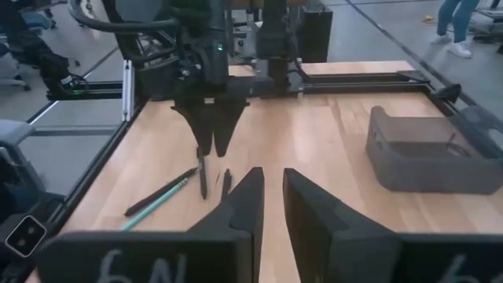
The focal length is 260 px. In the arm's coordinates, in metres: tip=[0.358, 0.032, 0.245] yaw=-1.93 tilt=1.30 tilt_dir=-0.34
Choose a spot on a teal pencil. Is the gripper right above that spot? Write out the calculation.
Teal pencil: pixel (171, 192)
Spot straight below the gripper: below the image
Gap right in the image ≈ -0.162 m
Gap up in the image ≈ 0.220 m
Image right, in the arm's axes = (cos(yaw), sin(yaw)) = (cos(-1.93), sin(-1.93)) = (-0.352, -0.936)
Image up, in the arm's axes = (-sin(yaw), cos(yaw)) = (0.936, -0.352)
Move = gap right × image right + gap up × image up = -0.162 × (-0.352, -0.936) + 0.220 × (0.936, -0.352) = (0.263, 0.074) m
New position = tip + move = (0.358, 0.032) + (0.263, 0.074) = (0.621, 0.106) m
Distance to move = √(0.263² + 0.074²) = 0.273 m
Lined up (within 0.02 m)? 0.273 ≥ 0.02, so no
